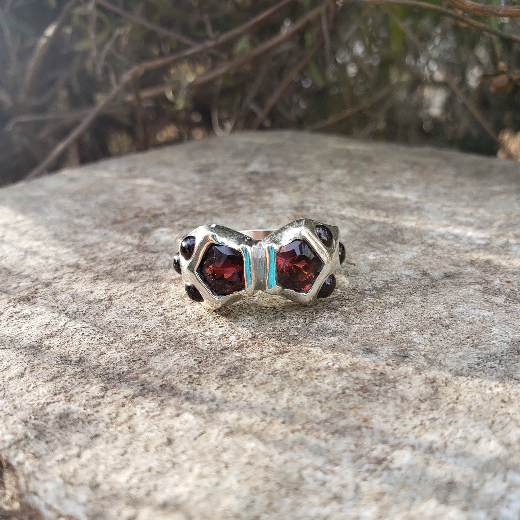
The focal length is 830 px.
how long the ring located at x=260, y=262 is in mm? 23mm
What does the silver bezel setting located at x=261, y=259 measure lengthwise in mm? 22mm
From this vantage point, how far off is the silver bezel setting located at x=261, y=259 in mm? 114mm
